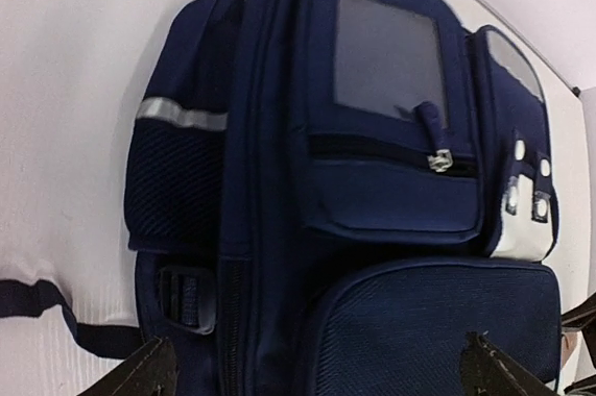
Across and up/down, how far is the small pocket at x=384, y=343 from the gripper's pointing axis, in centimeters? 2.8cm right, 4.5cm down.
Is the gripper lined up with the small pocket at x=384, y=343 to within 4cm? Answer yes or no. No.
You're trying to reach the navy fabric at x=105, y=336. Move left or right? Left.
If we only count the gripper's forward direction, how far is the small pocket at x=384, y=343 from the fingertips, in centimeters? 4.0cm.
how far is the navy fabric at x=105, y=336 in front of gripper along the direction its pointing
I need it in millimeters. 63mm.
